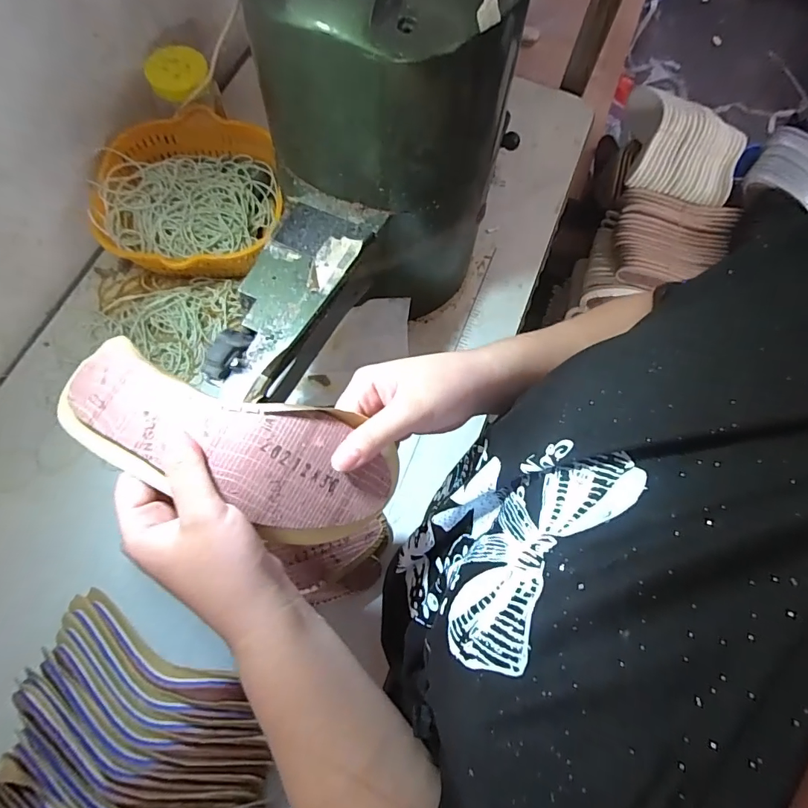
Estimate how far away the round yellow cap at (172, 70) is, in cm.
54.6
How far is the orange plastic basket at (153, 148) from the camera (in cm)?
54.1
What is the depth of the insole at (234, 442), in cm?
29.0
